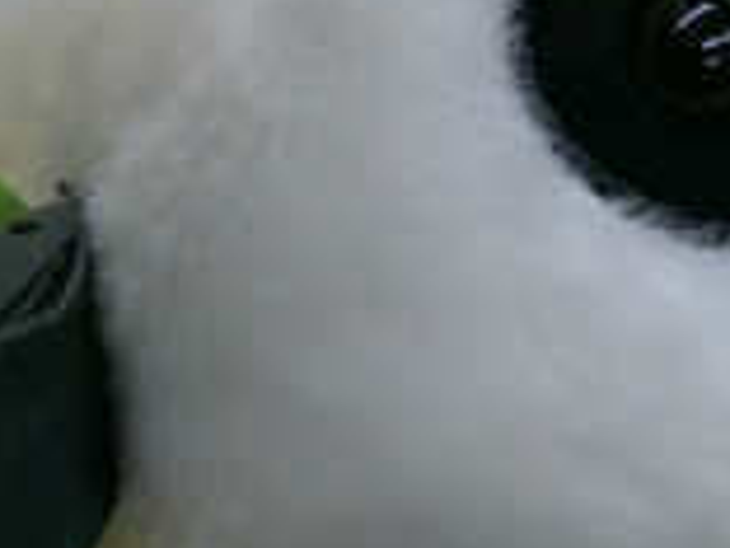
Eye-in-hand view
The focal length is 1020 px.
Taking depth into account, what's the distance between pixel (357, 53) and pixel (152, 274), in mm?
25 millimetres
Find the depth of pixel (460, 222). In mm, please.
70 millimetres
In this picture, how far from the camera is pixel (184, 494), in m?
0.084 metres
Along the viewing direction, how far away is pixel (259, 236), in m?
0.076 metres
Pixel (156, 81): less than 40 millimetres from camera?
no
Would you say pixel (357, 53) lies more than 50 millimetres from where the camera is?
yes
